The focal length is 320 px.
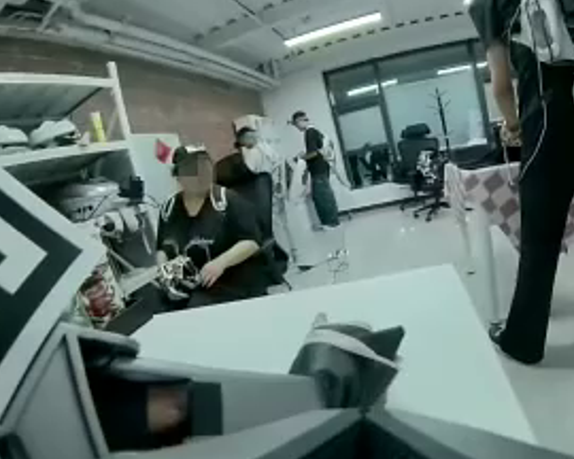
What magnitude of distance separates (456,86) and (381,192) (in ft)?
6.464

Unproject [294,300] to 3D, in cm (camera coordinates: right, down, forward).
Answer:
(1.0, 11.3, 50.4)

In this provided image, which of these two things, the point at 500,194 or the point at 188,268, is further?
the point at 188,268

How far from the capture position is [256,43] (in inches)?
164.93

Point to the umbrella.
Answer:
(345,353)

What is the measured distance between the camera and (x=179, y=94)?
3618 millimetres

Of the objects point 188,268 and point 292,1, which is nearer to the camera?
point 188,268

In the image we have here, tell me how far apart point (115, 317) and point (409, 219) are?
3.696 meters

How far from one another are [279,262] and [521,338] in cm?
139.0

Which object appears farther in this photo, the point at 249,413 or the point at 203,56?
the point at 203,56

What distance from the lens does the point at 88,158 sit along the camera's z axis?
1963 mm

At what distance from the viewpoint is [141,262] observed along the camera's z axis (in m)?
2.234

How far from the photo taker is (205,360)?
16.15 inches

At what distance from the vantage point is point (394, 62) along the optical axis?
4292 millimetres

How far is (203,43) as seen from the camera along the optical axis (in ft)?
12.275

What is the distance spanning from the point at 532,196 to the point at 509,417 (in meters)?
0.963

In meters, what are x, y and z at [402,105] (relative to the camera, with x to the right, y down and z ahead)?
(1.642, -1.889, 4.400)

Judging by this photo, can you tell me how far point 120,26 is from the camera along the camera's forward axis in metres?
2.411
